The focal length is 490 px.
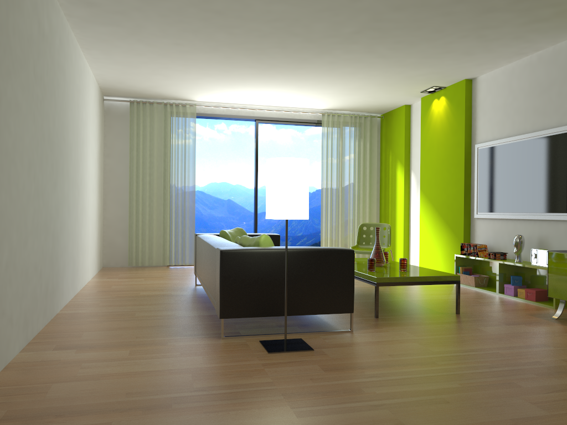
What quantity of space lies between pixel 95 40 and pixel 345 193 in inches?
188

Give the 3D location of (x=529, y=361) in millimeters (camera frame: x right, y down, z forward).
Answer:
(1502, 907, 2997)

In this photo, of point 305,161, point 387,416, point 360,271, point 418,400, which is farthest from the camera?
point 360,271

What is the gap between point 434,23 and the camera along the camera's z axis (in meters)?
4.50

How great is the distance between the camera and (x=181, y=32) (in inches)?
189

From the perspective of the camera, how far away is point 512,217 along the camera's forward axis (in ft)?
18.3

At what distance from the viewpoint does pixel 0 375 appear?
264 cm

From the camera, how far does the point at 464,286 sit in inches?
236

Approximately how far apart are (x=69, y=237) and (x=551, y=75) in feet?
16.8

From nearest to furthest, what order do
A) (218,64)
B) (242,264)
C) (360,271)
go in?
(242,264) → (360,271) → (218,64)

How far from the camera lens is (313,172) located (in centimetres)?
1447

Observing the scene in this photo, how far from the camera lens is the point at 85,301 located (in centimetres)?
477

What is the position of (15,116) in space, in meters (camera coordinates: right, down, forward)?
(-1.60, -0.58, 2.94)

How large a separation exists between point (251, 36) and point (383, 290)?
3.12m

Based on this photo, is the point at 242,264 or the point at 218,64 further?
the point at 218,64

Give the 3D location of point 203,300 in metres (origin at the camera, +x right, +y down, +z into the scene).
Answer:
(-0.80, 0.88, 4.92)

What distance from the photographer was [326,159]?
8358 millimetres

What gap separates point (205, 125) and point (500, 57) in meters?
9.87

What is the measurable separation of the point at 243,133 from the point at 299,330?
11250mm

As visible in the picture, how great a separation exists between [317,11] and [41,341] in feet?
11.1

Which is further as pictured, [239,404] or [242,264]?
[242,264]

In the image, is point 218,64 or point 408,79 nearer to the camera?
point 218,64

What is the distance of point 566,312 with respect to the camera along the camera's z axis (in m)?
4.50
